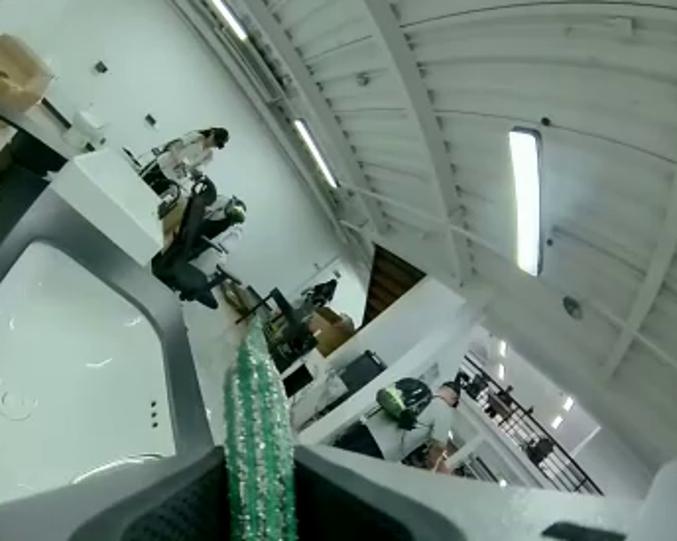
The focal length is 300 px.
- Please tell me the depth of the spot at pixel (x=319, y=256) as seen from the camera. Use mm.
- 5912mm
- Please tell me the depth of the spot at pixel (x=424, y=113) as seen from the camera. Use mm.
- 2502mm
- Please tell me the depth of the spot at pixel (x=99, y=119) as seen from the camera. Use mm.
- 3319mm
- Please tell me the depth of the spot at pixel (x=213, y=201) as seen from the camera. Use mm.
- 1925mm
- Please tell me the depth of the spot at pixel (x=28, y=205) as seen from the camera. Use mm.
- 183mm
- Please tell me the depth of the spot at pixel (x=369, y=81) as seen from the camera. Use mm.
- 2880mm
